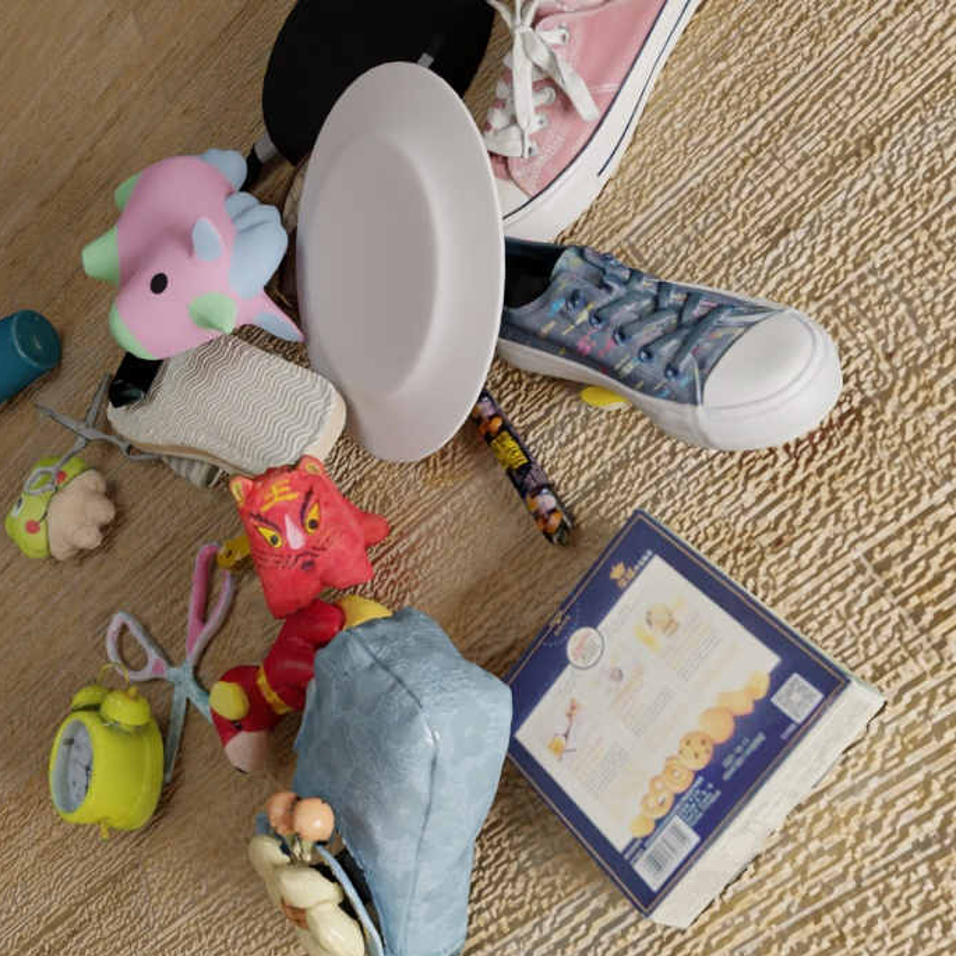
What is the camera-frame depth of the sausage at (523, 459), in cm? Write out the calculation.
Edge pixels: (477, 398), (568, 543)
Actual size parallel to the image plane ≈ 10.0 cm
Size in pixels = √((568 − 477)² + (543 − 398)²) = 171 px
Focal length ≈ 1280 px
Depth = focal length × actual size ÷ size in pixels = 1280 × 10.0 ÷ 171 = 74.9 cm
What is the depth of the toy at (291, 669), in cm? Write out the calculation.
Edge pixels: (366, 597), (228, 761)
Actual size parallel to the image plane ≈ 13.1 cm
Size in pixels = √((366 − 228)² + (761 − 597)²) = 214 px
Depth = focal length × actual size ÷ size in pixels = 1280 × 13.1 ÷ 214 = 78.4 cm
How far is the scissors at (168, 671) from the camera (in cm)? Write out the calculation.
Edge pixels: (213, 542), (164, 784)
Actual size parallel to the image plane ≈ 17.6 cm
Size in pixels = √((213 − 164)² + (784 − 542)²) = 247 px
Depth = focal length × actual size ÷ size in pixels = 1280 × 17.6 ÷ 247 = 91.2 cm
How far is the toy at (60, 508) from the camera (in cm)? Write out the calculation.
Edge pixels: (6, 515), (117, 515)
Actual size parallel to the image plane ≈ 9.0 cm
Size in pixels = 117 − 6 = 111 px
Depth = focal length × actual size ÷ size in pixels = 1280 × 9.0 ÷ 111 = 103.8 cm
